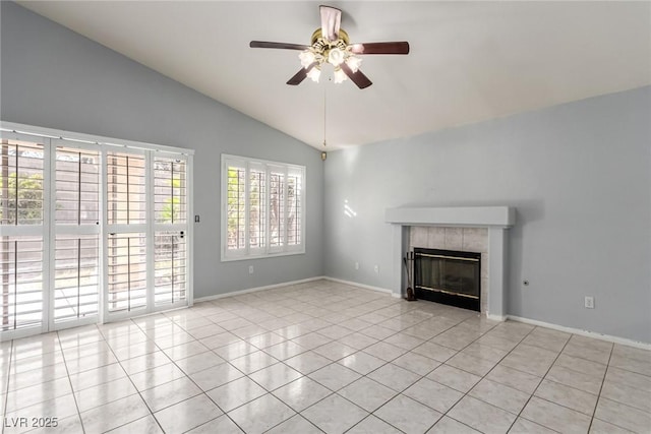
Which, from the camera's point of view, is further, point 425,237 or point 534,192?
point 425,237

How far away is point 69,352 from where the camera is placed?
3111mm

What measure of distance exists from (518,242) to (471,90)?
198 cm

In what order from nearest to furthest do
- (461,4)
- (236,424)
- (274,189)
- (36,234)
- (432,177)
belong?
1. (236,424)
2. (461,4)
3. (36,234)
4. (432,177)
5. (274,189)

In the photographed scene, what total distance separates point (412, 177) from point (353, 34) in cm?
263

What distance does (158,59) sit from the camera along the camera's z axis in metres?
4.04

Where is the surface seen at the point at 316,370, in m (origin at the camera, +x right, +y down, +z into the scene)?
(-0.08, 1.34, 2.76)

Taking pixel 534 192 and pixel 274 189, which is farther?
pixel 274 189

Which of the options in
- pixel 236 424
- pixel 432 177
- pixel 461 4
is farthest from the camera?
pixel 432 177

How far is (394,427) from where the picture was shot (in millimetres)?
2037

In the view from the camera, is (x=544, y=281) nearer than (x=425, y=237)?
Yes

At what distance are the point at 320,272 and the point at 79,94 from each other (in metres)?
4.81

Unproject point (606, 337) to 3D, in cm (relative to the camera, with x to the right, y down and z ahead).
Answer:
(304, 131, 342)

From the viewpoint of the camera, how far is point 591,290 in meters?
3.53

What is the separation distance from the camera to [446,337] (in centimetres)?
350

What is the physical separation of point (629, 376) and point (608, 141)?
2336mm

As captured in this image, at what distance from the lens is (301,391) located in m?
2.43

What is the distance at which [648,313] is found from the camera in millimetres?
3189

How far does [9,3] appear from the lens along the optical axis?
3334 millimetres

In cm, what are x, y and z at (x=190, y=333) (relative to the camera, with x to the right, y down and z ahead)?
(-153, 133, 360)

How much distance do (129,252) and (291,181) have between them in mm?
2936

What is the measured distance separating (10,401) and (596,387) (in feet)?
14.5

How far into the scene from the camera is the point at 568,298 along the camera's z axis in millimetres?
3678
